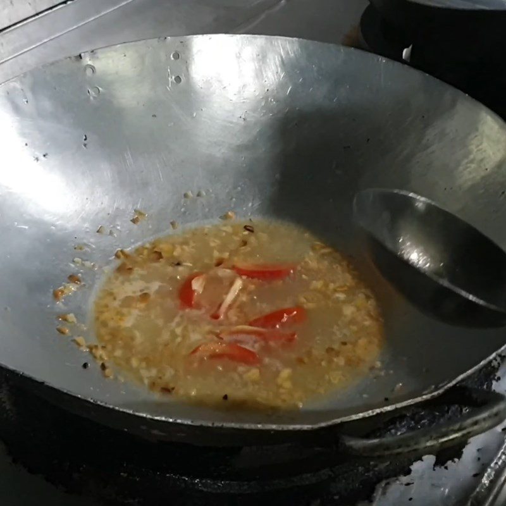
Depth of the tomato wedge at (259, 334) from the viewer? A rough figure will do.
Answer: 699 mm
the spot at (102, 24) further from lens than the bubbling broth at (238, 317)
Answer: yes
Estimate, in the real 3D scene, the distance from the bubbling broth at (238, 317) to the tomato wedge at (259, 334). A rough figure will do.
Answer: 24 mm
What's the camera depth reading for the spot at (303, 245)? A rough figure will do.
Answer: 776 mm
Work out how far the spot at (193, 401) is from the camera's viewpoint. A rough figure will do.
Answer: 648 mm
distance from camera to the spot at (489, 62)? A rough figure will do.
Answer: 781 mm
